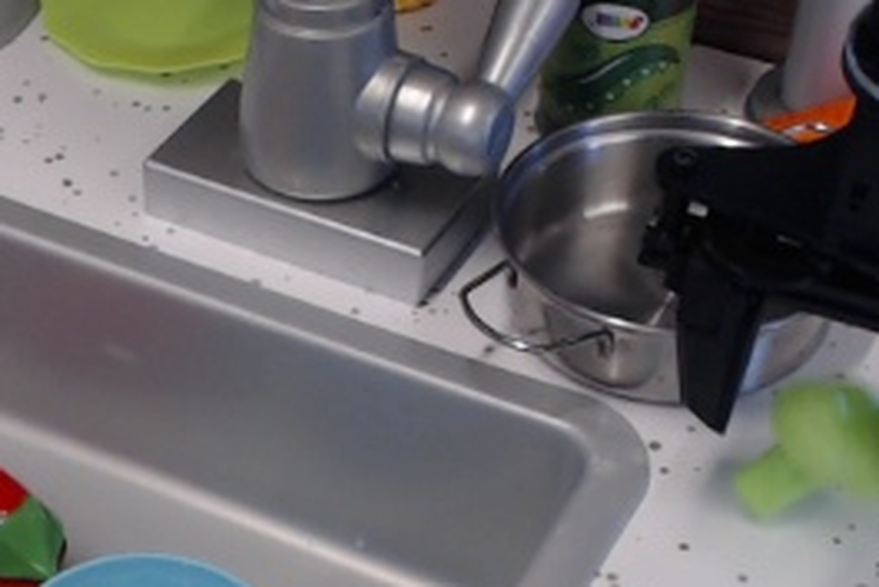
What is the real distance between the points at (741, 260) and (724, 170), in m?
0.020
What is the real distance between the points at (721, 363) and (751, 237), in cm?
2.9
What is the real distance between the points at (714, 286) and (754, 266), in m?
0.011
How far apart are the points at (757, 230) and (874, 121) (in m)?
0.057
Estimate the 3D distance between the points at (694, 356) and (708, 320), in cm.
1.3
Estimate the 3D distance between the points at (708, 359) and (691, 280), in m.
0.023
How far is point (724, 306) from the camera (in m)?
0.448
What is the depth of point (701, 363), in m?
0.464
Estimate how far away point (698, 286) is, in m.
0.446
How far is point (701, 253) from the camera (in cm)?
44.4
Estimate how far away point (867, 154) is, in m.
0.406
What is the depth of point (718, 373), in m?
0.465
